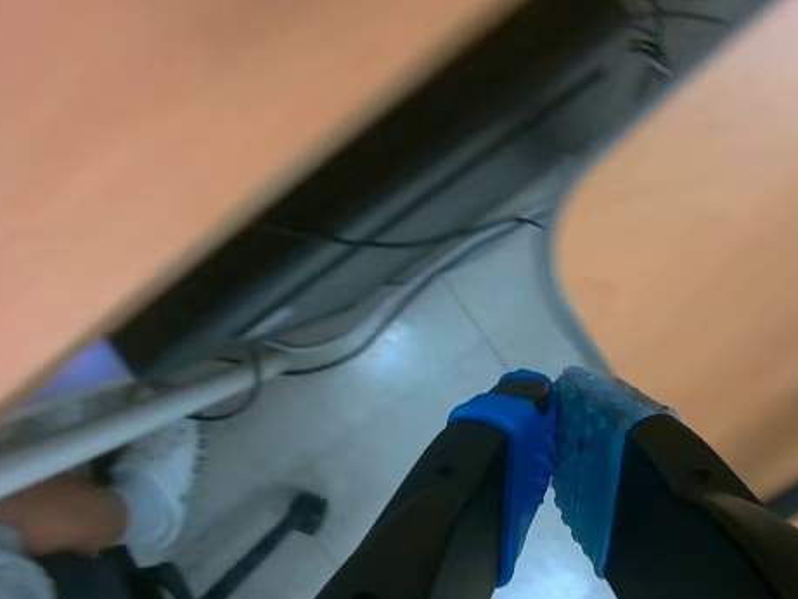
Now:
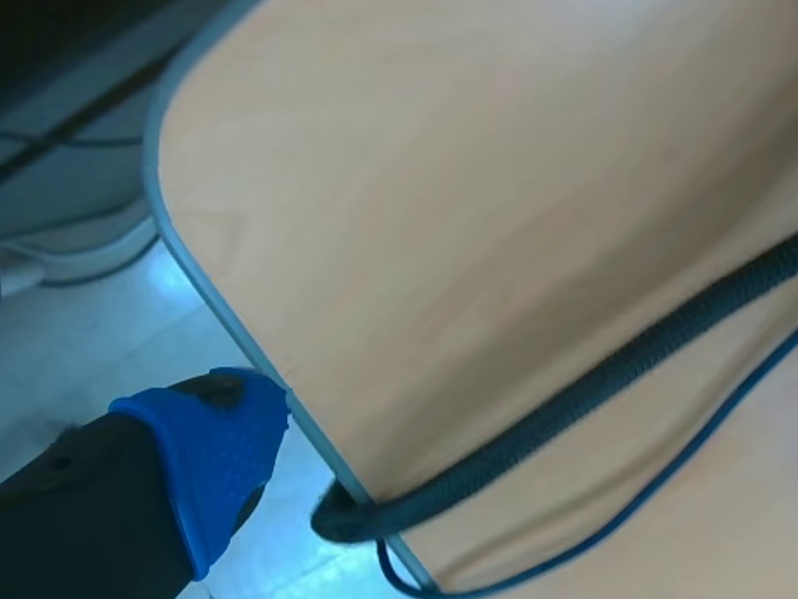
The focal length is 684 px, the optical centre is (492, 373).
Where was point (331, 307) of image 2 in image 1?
[684, 352]
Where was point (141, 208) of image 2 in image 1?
[367, 304]
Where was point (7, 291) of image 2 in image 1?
[264, 378]
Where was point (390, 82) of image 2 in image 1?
[741, 172]
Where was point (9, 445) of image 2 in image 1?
[246, 515]
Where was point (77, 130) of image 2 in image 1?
[379, 235]
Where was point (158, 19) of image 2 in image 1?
[471, 144]
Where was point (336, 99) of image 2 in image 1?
[697, 188]
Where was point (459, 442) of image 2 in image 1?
[789, 466]
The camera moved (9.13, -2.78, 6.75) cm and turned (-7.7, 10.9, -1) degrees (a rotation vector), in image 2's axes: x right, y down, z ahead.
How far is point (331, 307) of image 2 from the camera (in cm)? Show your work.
Same point in image 1: (684, 352)
Lens distortion: small
Corrected for the turn = (684, 352) rotated by (7.7, -10.9, 1) degrees = (552, 263)
Parallax in x = 552 - 331 = 221 px
Pixels from centre = 552 - 492 = 60 px
Depth = (focal length * move right - pixels from centre * move ahead) / parallax = (684 * 9.13 - 60 * 6.75) / 221 = (6244.92 - 405) / 221 = 5839.92 / 221 = 26.4 cm
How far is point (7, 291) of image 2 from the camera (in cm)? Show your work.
Same point in image 1: (264, 378)
Lens distortion: small
Corrected for the turn = (264, 378) rotated by (7.7, -10.9, 1) degrees = (105, 276)
Parallax in x = 105 - 7 = 98 px
Pixels from centre = 105 - 492 = -387 px
Depth = (focal length * move right - pixels from centre * move ahead) / parallax = (684 * 9.13 - (-387) * 6.75) / 98 = (6244.92 - (-2612.25)) / 98 = 8857.17 / 98 = 90.4 cm
